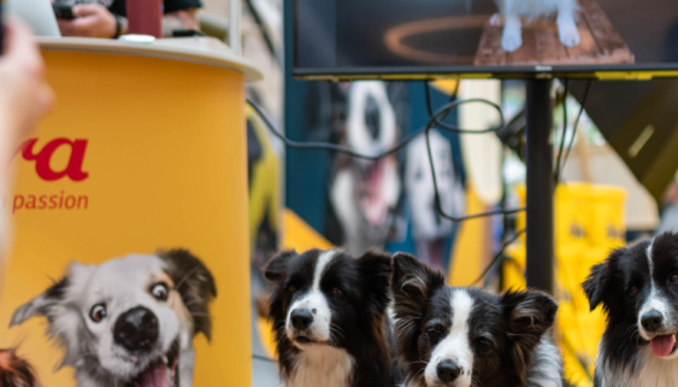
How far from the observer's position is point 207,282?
3053 mm

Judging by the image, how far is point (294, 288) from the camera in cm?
276

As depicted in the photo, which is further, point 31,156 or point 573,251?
point 573,251

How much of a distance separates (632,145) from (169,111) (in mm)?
2213

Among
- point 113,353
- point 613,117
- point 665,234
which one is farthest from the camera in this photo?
point 613,117

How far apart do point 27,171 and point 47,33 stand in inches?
13.4

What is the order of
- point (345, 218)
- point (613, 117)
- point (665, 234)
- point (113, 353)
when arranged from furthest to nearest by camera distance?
point (345, 218), point (613, 117), point (113, 353), point (665, 234)

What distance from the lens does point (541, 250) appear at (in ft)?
10.9

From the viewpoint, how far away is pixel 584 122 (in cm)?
950

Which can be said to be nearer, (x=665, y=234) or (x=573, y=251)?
(x=665, y=234)

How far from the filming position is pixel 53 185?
2.83 m

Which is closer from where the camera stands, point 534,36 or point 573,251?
point 534,36

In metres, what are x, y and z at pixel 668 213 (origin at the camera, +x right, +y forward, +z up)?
(3.09, 10.74, -0.20)

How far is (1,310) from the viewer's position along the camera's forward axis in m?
2.81

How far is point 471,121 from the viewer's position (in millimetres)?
7675

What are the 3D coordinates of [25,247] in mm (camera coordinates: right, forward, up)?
(-768, 2814, -134)

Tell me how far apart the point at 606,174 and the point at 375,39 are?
11266mm

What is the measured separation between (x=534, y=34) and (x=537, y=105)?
0.35 metres

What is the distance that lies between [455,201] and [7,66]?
6721 mm

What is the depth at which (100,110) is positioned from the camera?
2876 millimetres

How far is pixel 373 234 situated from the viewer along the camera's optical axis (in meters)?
6.49

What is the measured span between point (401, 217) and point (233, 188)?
3.67 meters

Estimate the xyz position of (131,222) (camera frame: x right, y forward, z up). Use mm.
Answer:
(-523, 2897, -74)
